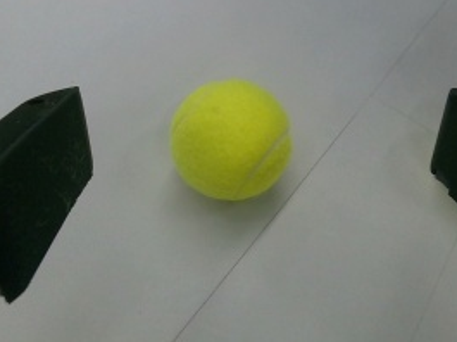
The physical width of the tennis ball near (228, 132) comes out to 6.1 cm.
